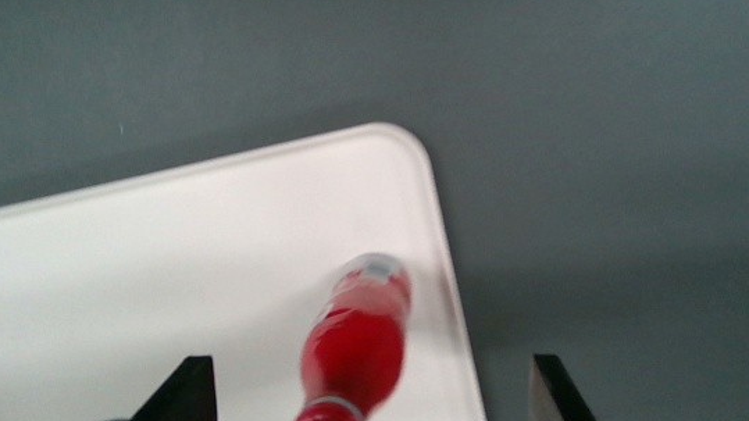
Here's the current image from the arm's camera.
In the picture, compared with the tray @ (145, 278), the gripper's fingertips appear lower.
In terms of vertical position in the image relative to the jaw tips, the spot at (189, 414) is further down.
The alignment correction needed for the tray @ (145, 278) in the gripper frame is 0.138 m to the left and 0.022 m down.
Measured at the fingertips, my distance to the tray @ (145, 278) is 0.205 m.
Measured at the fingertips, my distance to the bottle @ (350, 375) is 0.041 m.
